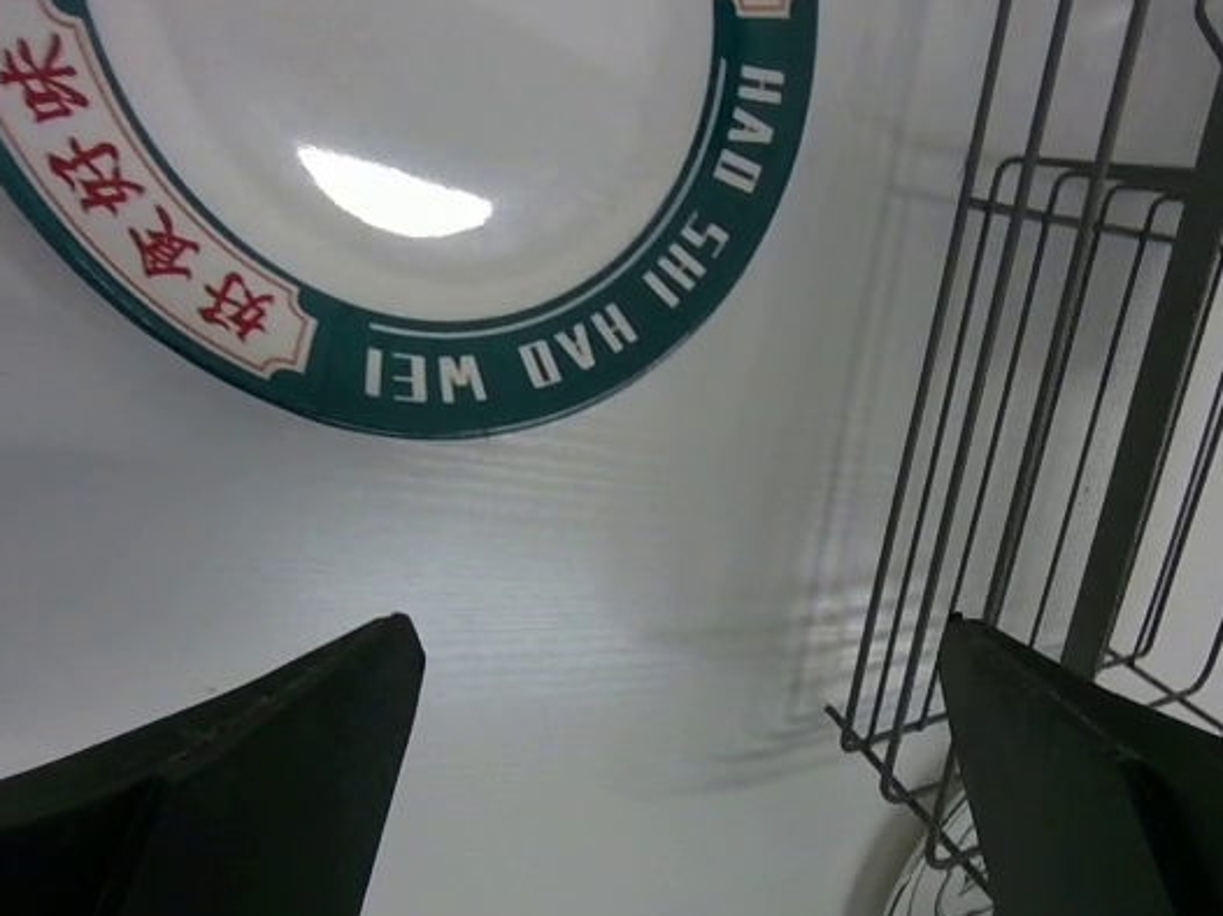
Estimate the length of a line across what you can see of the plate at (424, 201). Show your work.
Physical size ≈ 16.3 cm
Edge pixels: (15, 201), (777, 201)
Size in the image = 777 − 15 = 762 px
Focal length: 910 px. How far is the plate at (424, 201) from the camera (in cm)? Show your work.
Depth = focal length × physical size / size in the image = 910 × 16.3 / 762 = 19.5 cm
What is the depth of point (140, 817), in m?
0.076
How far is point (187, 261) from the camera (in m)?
0.176
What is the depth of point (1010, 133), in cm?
29.9
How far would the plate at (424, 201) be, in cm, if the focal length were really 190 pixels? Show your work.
Depth = focal length × physical size / size in the image = 190 × 16.3 / 762 = 4.1 cm
